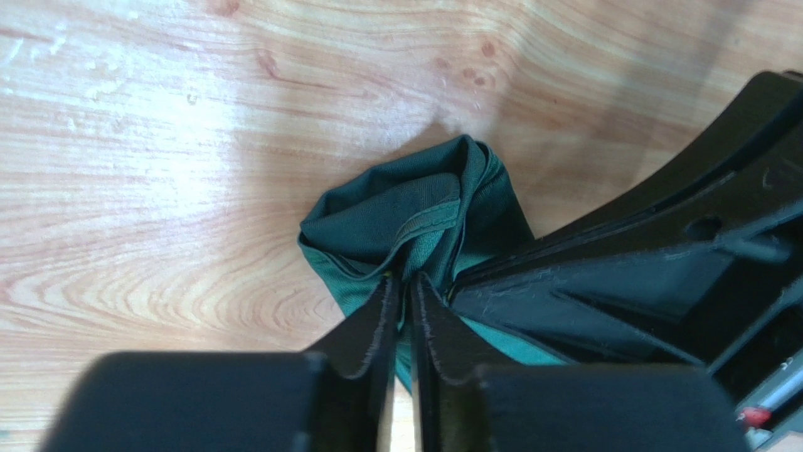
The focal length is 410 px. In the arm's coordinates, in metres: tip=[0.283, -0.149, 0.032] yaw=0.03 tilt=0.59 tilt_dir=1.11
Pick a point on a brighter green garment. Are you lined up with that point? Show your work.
Brighter green garment: pixel (425, 215)
Going straight down, the gripper lands at: (388, 254)
Gap right in the picture: about 0.005 m
Gap up in the picture: about 0.027 m
Picture right, in the arm's axes = (cos(yaw), sin(yaw)) = (cos(0.03), sin(0.03)) = (1.000, 0.030)
Picture up, in the arm's axes = (-sin(yaw), cos(yaw)) = (-0.030, 1.000)
Move = gap right * picture right + gap up * picture up = 0.005 * (1.000, 0.030) + 0.027 * (-0.030, 1.000) = (0.004, 0.027) m
Goal = tip + move = (0.283, -0.149) + (0.004, 0.027) = (0.287, -0.122) m
Distance to move = sqrt(0.004^2 + 0.027^2) = 0.027 m
Lined up (within 0.02 m)? 0.027 >= 0.02, so no
